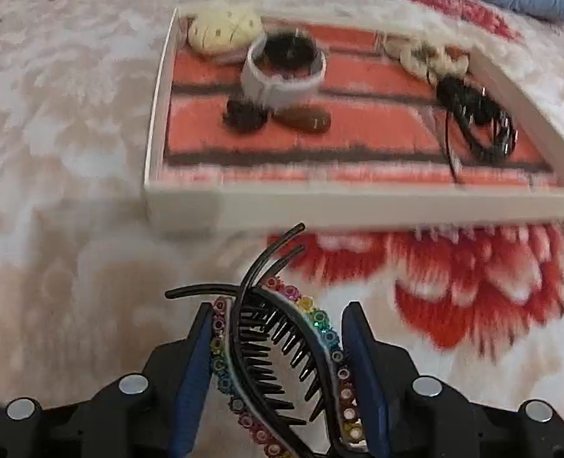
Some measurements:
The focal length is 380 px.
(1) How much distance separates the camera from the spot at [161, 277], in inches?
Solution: Somewhere near 6.9 inches.
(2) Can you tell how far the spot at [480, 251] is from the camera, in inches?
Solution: About 8.5 inches from the camera.
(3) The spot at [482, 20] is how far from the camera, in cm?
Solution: Close to 54.0 centimetres.
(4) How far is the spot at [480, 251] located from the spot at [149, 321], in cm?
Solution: I'd say 19.2 centimetres.
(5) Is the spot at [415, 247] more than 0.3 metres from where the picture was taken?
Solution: No.
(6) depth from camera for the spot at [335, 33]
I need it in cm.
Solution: The spot at [335, 33] sits about 34.5 centimetres away.
